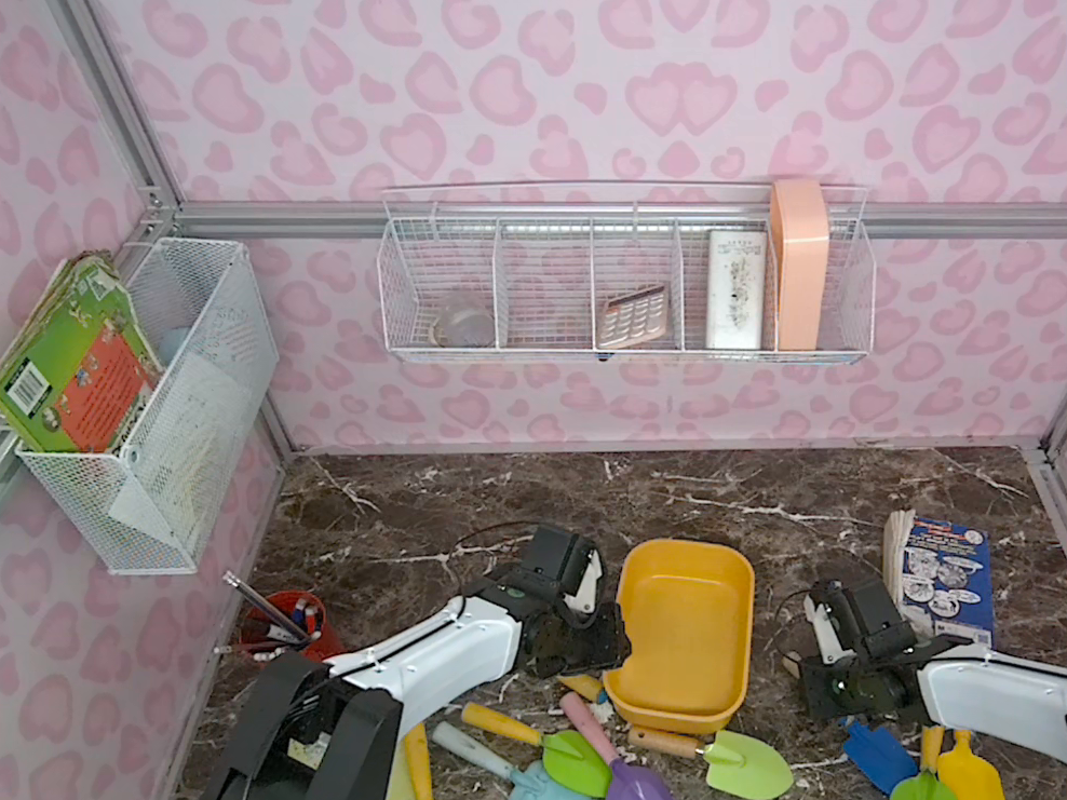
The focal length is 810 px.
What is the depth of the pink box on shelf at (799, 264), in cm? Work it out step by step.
Actual size: about 18.4 cm
Edges: (799, 178), (799, 351)
Size in pixels = 351 - 178 = 173 px
Depth = focal length * actual size / size in pixels = 810 * 18.4 / 173 = 86.2 cm
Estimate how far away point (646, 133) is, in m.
0.922
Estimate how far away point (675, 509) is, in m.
1.164
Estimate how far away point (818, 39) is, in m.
0.849
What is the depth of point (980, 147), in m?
0.932
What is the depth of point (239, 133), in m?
0.906
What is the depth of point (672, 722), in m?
0.906
